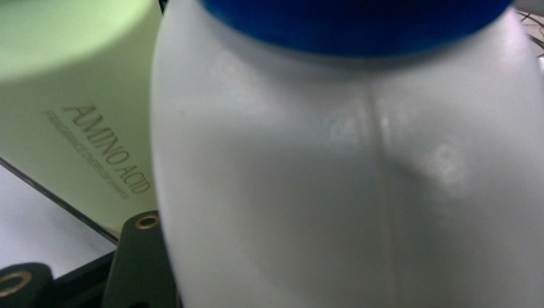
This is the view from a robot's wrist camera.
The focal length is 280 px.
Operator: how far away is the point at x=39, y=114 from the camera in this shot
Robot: The camera is 7.9 cm from the point at x=39, y=114.
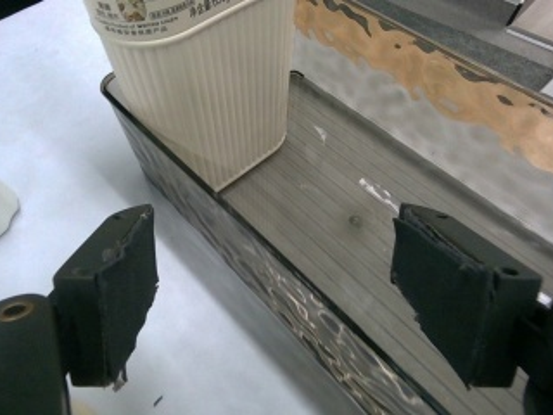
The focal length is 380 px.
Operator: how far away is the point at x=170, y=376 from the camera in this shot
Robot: The camera is 18.8 cm from the point at x=170, y=376.
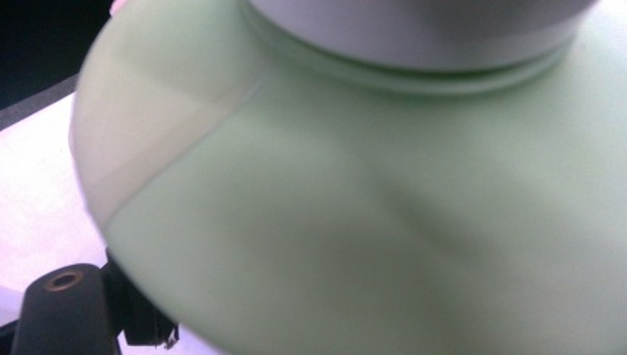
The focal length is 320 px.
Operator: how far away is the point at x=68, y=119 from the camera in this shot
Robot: The camera is 35.7 cm from the point at x=68, y=119.
